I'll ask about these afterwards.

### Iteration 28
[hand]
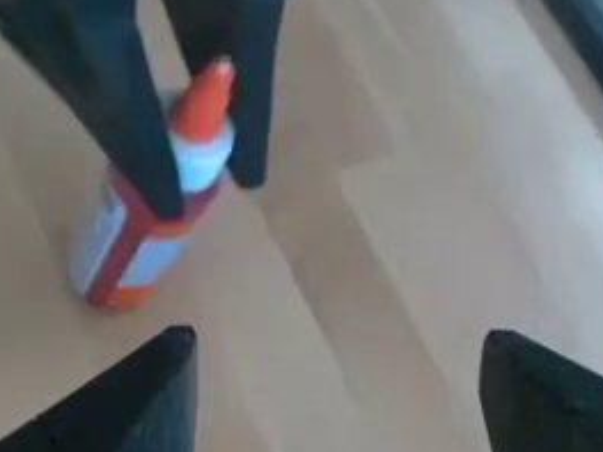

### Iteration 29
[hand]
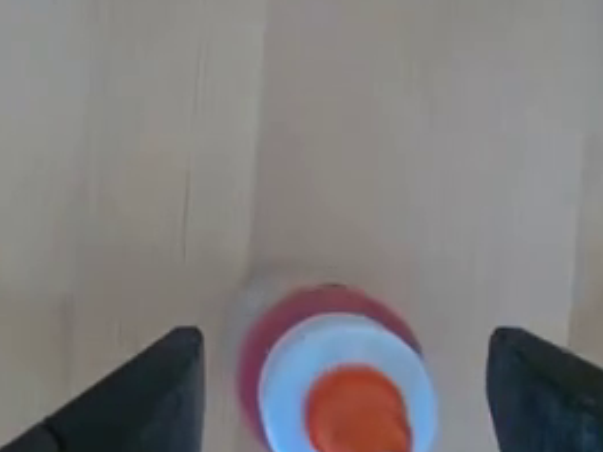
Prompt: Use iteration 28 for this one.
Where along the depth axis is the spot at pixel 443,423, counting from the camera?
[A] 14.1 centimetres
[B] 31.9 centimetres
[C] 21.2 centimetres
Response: [B] 31.9 centimetres

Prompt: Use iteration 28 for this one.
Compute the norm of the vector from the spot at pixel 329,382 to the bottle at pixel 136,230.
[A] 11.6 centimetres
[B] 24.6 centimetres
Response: [A] 11.6 centimetres

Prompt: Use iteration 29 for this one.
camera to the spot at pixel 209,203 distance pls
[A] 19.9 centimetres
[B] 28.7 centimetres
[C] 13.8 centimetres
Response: [A] 19.9 centimetres

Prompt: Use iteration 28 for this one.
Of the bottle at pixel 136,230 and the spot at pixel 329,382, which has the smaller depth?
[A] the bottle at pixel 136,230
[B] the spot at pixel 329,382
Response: [A] the bottle at pixel 136,230

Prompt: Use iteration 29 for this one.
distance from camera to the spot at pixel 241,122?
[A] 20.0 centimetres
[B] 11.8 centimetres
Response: [A] 20.0 centimetres

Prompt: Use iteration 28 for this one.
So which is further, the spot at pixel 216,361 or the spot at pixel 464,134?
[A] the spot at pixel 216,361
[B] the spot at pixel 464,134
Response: [B] the spot at pixel 464,134

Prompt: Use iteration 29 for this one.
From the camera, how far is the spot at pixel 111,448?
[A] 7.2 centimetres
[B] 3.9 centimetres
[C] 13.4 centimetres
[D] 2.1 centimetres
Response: [A] 7.2 centimetres

